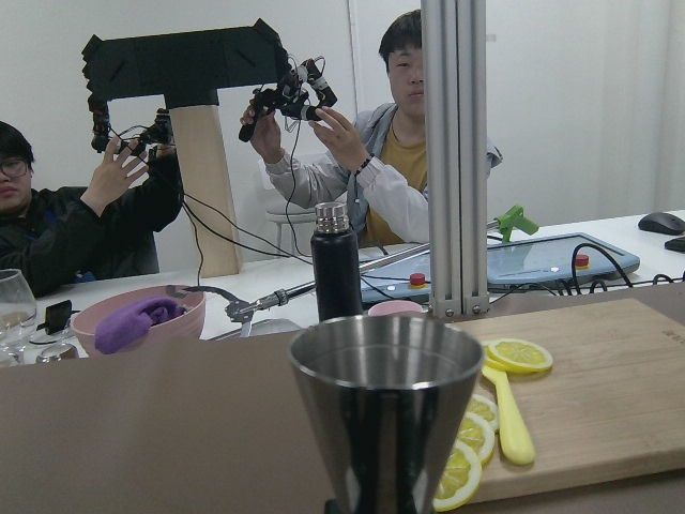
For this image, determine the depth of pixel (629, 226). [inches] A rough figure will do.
Maybe 50 in.
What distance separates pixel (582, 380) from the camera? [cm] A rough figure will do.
Around 43 cm.
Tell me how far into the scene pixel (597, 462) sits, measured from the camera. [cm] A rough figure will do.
Estimated at 33 cm.
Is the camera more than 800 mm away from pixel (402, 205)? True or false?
true
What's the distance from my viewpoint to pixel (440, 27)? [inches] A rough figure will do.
Somewhere near 20 in.
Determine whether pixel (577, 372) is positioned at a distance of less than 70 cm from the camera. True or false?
true
